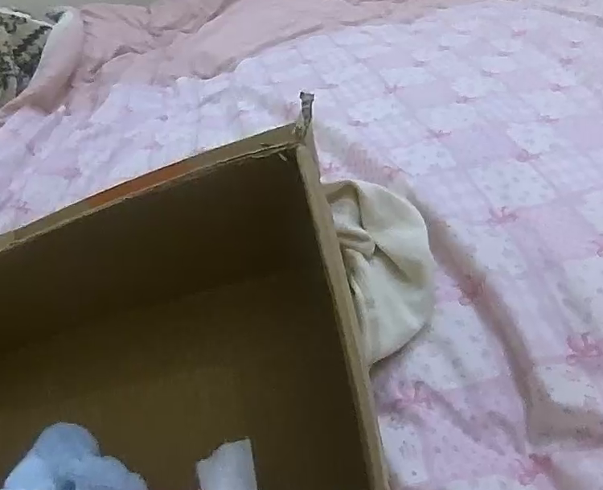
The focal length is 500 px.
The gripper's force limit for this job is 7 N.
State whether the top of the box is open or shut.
The top of the box is open.
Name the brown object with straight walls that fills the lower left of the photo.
It is a cardboard box.
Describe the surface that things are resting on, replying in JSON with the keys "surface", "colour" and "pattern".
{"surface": "bedding", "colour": "pink and white", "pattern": "patchwork checks with bows"}
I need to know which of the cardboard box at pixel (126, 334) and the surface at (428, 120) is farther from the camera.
The surface at (428, 120).
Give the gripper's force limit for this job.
7 N
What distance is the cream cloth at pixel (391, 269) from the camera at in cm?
~33.3 centimeters.
